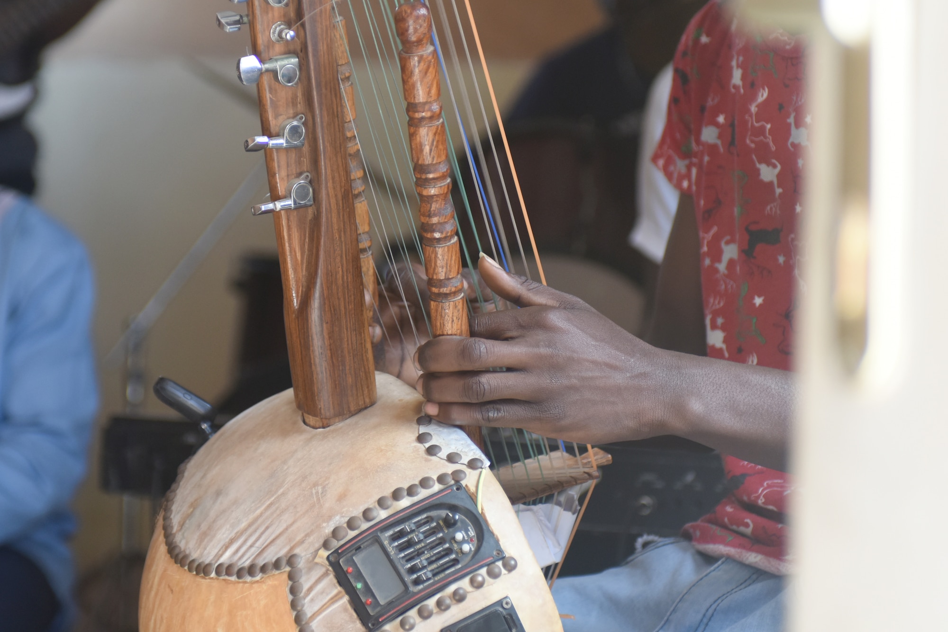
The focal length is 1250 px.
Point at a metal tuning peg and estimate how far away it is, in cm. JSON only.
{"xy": [290, 201], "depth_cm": 71.3}
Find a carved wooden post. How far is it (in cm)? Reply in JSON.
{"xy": [355, 160], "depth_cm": 77.2}
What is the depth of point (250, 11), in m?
0.70
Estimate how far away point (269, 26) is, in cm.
70.0
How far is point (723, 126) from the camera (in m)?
0.95
